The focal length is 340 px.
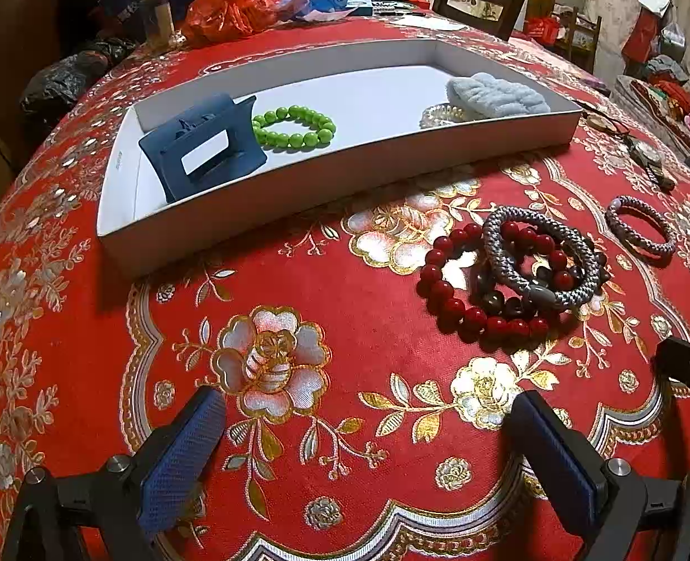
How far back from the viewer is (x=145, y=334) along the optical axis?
13.6 centimetres

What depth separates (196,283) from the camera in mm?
152

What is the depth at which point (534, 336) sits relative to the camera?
0.125 meters

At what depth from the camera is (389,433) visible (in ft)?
0.351

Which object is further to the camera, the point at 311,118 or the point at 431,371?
the point at 311,118

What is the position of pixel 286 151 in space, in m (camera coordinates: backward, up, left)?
(-0.211, 0.084, 0.039)

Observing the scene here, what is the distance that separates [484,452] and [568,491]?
1.60 inches

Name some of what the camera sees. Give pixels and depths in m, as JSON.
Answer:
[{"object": "white tray", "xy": [350, 181], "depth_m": 0.174}]

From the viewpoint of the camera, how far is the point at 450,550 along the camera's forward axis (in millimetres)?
80

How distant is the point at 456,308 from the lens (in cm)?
12.9

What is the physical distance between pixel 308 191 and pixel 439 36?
1.746 ft

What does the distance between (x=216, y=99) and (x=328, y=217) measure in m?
0.104

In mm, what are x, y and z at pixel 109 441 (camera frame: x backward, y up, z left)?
(-105, -63, 98)

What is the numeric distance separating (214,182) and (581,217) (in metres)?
0.220

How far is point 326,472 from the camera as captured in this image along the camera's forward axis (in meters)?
0.100

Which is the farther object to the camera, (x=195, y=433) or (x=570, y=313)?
(x=570, y=313)

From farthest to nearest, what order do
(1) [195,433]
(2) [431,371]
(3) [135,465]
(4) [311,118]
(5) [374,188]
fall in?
(4) [311,118] → (5) [374,188] → (2) [431,371] → (1) [195,433] → (3) [135,465]

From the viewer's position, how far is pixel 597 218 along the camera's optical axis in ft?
0.561
